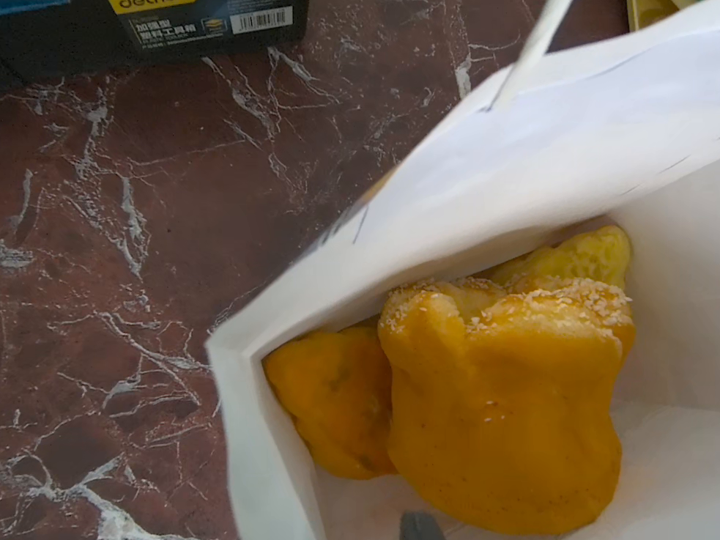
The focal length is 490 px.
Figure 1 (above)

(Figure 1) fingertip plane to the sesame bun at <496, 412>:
0.069 metres
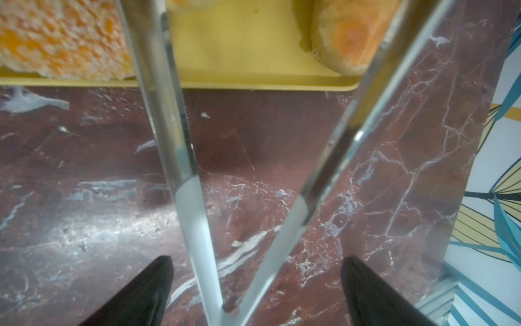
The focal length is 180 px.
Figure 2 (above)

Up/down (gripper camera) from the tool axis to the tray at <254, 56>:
up
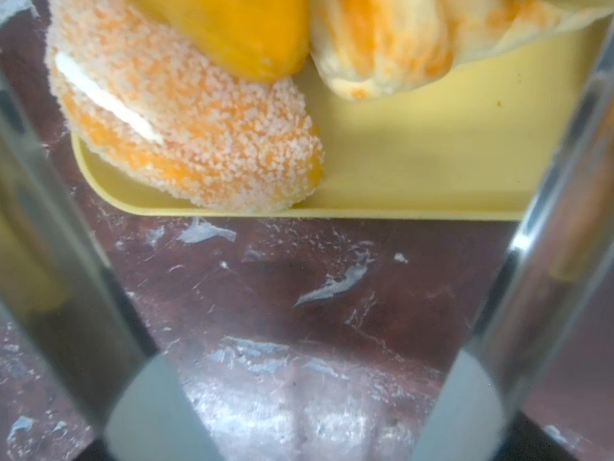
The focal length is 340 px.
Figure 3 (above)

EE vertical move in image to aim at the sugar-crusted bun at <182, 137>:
up
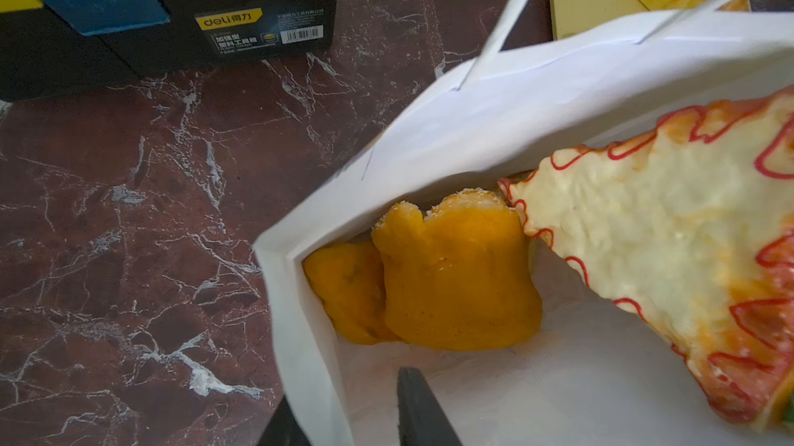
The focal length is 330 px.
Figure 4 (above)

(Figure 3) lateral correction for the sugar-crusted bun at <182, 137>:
left
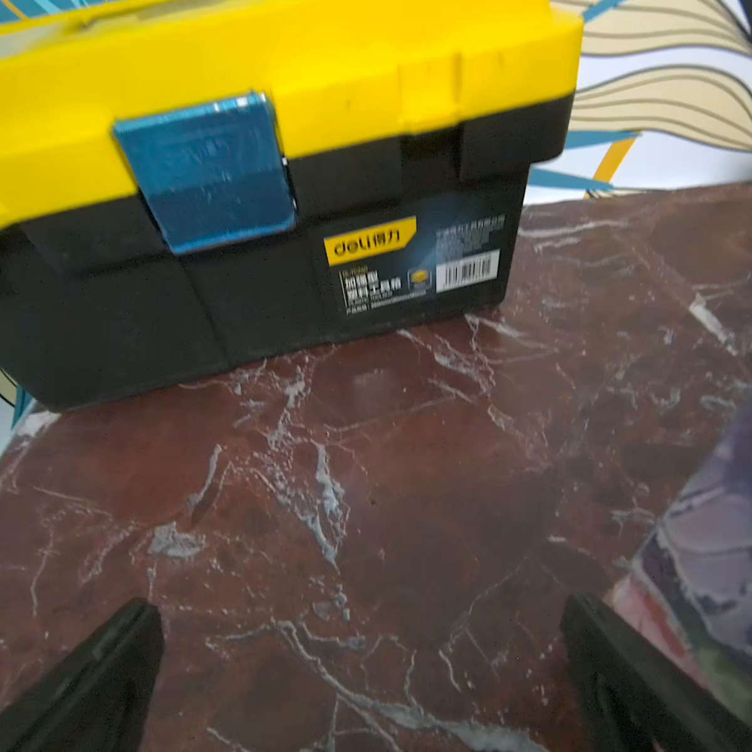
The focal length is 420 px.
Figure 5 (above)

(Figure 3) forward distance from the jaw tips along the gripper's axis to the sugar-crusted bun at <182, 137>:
0.036 metres
